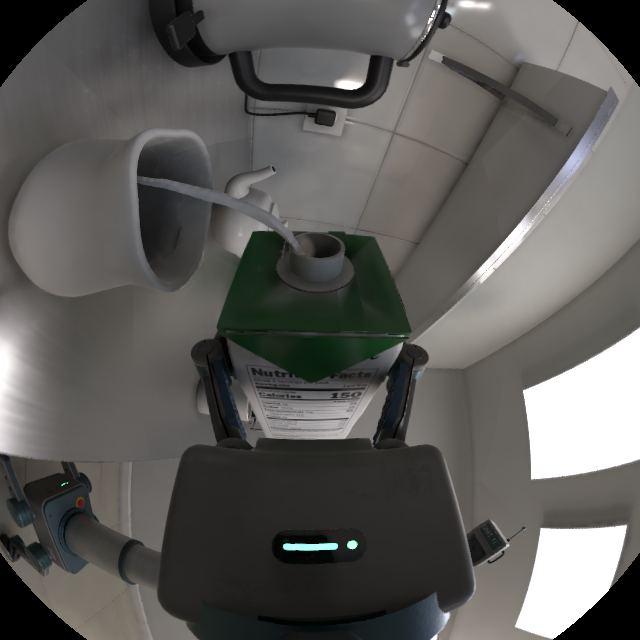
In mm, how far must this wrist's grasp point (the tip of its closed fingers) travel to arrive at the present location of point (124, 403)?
190

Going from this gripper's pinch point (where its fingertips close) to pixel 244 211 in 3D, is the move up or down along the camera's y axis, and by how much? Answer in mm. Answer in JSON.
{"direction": "up", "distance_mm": 41}

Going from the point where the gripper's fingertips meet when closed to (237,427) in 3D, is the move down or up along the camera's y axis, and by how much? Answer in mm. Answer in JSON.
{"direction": "down", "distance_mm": 36}

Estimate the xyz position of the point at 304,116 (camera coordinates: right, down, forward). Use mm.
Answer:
(-32, -414, 361)

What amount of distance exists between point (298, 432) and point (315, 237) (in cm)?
12.9

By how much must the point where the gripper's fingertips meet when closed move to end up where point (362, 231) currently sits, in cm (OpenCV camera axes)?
(12.9, -26.0, 51.9)

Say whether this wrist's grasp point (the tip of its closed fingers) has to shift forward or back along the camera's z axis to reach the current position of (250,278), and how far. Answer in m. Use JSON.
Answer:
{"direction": "back", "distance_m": 0.048}

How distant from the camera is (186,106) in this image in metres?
0.153

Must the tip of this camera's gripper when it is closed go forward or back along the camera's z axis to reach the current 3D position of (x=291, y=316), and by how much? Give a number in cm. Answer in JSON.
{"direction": "back", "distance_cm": 5.9}

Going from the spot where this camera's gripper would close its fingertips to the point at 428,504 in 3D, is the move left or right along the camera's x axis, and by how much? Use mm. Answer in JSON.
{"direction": "right", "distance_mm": 30}

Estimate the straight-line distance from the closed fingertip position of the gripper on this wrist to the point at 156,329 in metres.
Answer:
0.195

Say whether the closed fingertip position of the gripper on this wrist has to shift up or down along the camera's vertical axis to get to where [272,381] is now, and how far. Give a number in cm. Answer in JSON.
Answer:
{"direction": "down", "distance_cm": 2.3}

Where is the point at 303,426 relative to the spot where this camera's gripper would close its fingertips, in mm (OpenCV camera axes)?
(-5, 67, 7)

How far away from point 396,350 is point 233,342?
0.191 ft

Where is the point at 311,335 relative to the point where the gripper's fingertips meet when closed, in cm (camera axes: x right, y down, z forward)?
(0.3, 0.2, -6.3)

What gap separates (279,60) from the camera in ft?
0.828

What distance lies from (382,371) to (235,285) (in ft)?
0.221

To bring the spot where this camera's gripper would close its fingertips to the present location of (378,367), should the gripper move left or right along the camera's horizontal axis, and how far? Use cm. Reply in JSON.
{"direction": "right", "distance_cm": 2.9}

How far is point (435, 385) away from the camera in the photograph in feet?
5.533

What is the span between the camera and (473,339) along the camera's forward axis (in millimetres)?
1282
